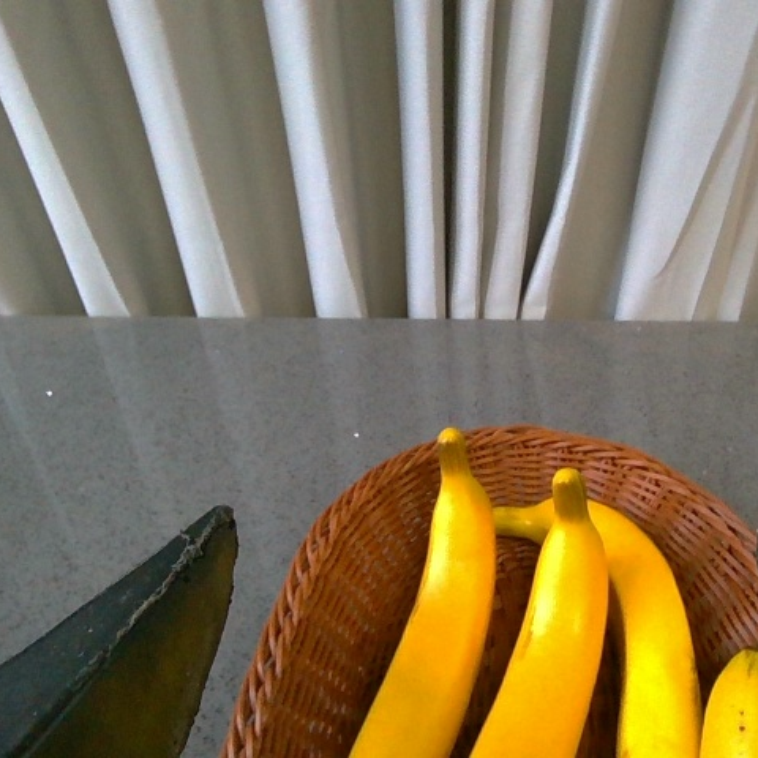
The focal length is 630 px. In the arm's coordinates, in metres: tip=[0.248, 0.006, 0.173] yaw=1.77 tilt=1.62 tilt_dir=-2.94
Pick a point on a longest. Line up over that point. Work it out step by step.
Longest: at (441, 616)
Where the gripper would land: below the image
Gap right in the image ≈ -0.015 m
Gap up in the image ≈ 0.119 m
Image right, in the arm's axes = (cos(yaw), sin(yaw)) = (cos(1.77), sin(1.77)) = (-0.198, 0.980)
Image up, in the arm's axes = (-sin(yaw), cos(yaw)) = (-0.980, -0.198)
Move = gap right × image right + gap up × image up = -0.015 × (-0.198, 0.980) + 0.119 × (-0.980, -0.198) = (-0.114, -0.038) m
Target = tip + move = (0.248, 0.006) + (-0.114, -0.038) = (0.134, -0.032) m
Distance to move = √((-0.114)² + (-0.038)²) = 0.120 m
Lined up before the move (within 0.02 m)? 0.120 ≥ 0.02, so no
